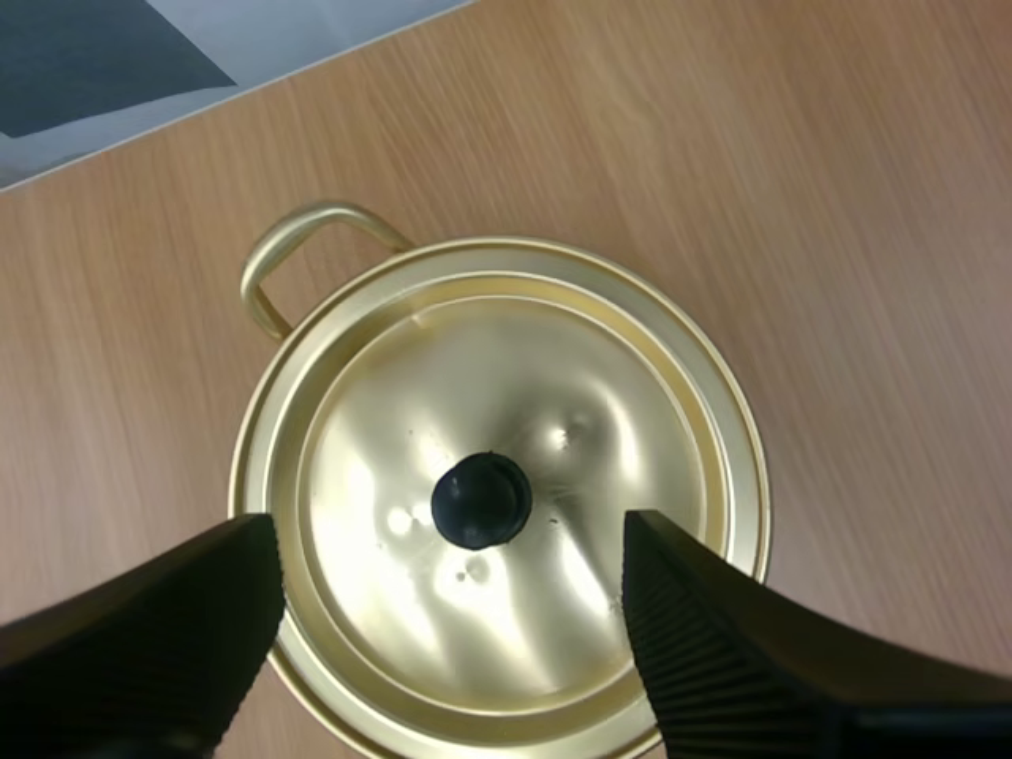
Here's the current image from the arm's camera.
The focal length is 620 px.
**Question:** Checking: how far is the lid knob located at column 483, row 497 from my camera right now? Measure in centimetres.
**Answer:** About 16.5 centimetres.

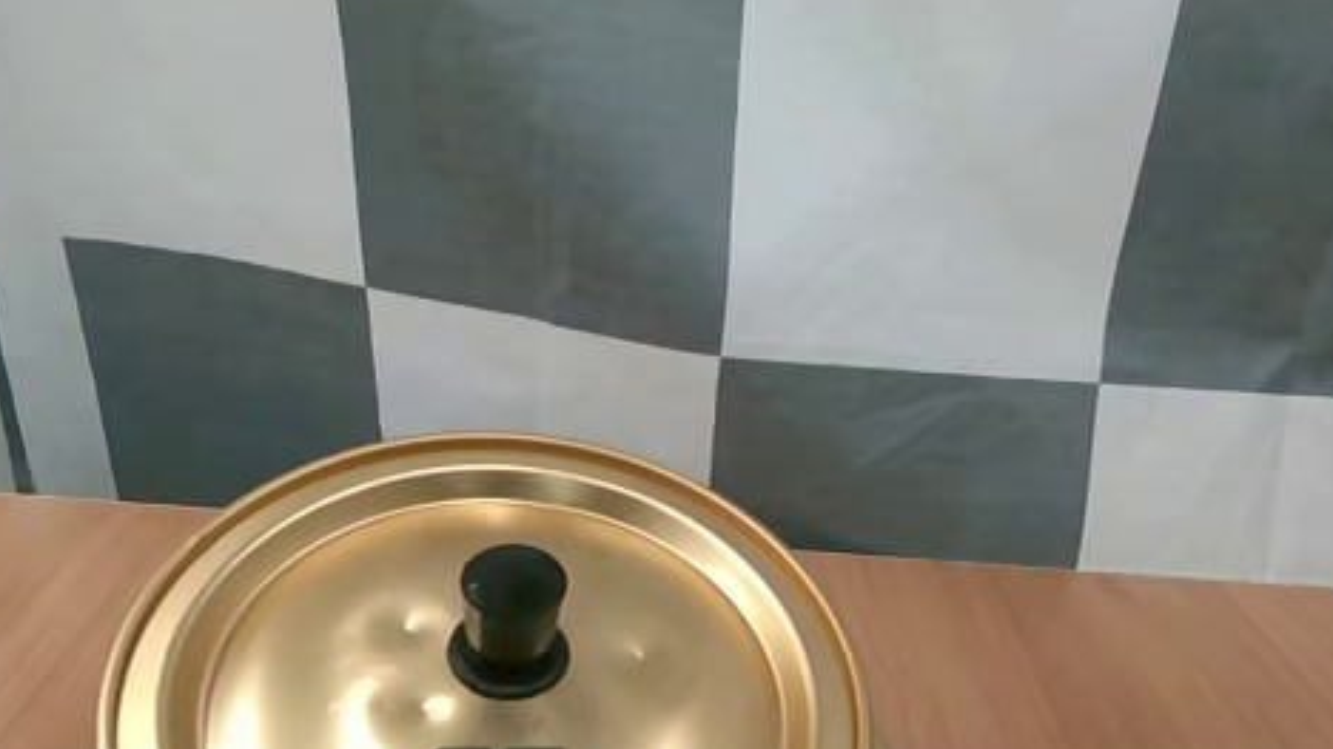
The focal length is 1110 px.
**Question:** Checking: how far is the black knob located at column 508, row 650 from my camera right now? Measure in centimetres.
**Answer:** About 23.7 centimetres.

